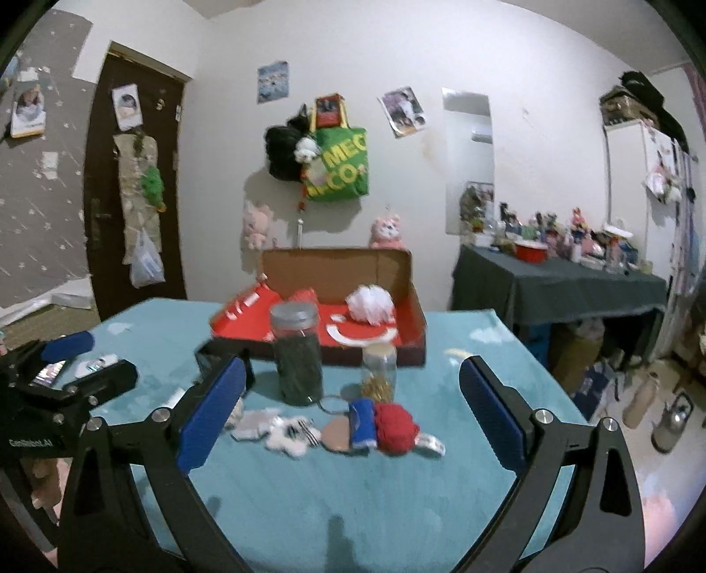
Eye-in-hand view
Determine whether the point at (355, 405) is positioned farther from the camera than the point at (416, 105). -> No.
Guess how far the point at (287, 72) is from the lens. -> The point at (287, 72) sits about 124.9 cm away.
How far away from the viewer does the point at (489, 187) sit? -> About 132.0 cm from the camera.
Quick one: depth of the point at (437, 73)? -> The camera is 116.5 cm from the point at (437, 73).
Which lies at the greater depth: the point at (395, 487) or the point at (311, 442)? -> I'd go with the point at (311, 442).
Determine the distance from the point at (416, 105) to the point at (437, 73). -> Straight line: 27.2 cm.
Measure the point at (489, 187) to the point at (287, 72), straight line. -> Roughly 137.1 cm.
